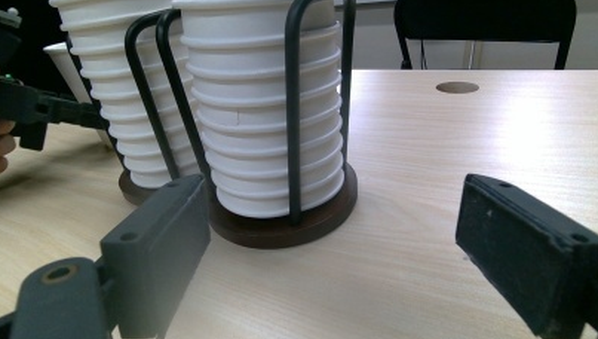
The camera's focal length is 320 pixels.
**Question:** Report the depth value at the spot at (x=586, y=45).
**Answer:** about 47.1 in

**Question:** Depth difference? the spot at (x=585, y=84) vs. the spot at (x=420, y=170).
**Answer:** about 4.5 in

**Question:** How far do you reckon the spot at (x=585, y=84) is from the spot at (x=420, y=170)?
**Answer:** about 11.0 in

